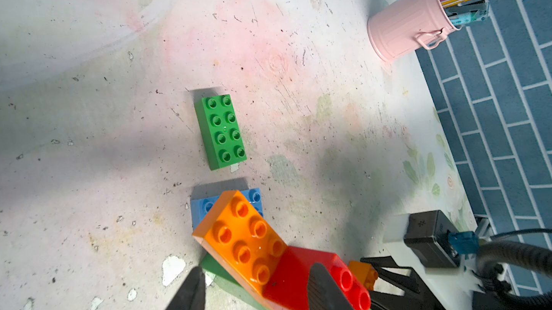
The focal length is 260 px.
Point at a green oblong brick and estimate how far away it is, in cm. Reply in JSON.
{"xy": [221, 130], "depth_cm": 24.3}
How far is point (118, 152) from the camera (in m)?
0.209
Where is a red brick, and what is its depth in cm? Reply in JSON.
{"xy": [300, 278], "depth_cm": 13.5}
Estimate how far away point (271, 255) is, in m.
0.149
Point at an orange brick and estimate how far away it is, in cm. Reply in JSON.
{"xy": [243, 234], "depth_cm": 14.4}
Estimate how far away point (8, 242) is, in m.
0.163
